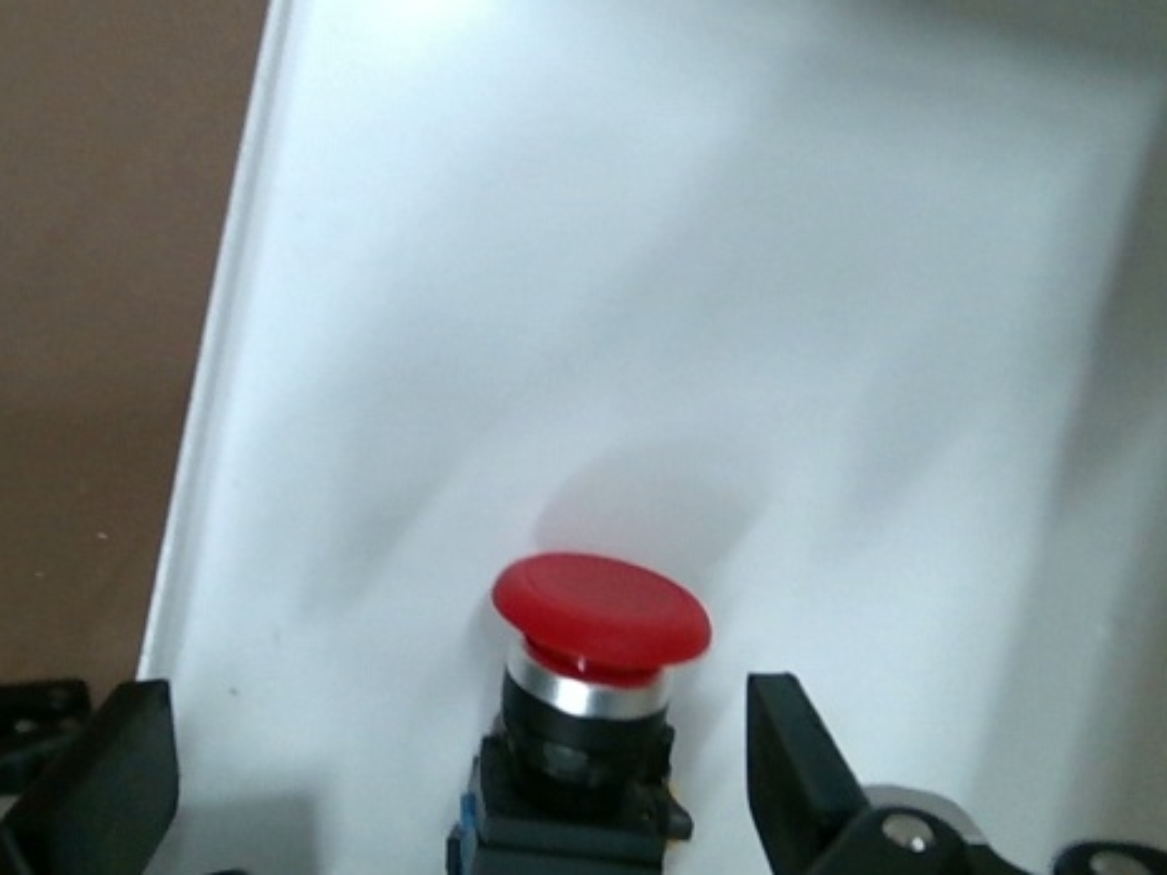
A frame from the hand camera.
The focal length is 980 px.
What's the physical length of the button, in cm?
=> 5.4
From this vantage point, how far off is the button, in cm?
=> 23.0
